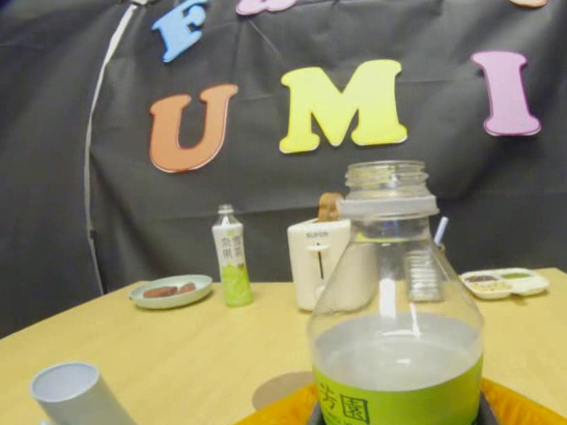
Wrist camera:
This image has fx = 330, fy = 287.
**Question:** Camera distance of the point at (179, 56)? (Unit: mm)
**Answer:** 1030 mm.

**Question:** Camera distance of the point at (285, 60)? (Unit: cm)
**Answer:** 89.1 cm.

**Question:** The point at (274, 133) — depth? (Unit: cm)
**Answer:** 88.4 cm.

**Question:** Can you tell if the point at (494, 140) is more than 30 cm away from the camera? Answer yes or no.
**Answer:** Yes.

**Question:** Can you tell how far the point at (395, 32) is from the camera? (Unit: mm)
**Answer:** 786 mm.

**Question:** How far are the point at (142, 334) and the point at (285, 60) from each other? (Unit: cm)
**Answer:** 85.2 cm.

